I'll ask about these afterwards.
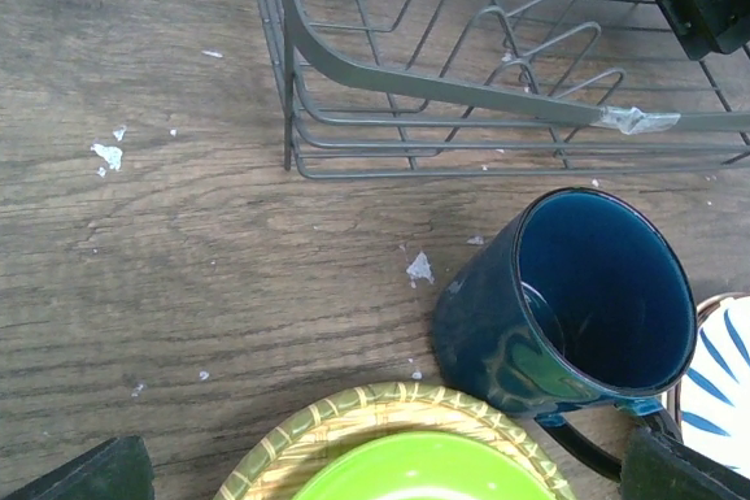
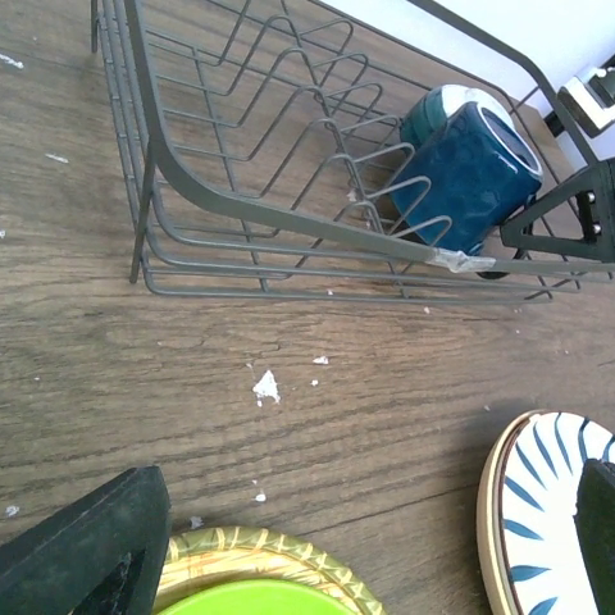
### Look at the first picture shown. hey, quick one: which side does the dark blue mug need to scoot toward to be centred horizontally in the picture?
left

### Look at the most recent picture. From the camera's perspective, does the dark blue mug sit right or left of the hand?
right

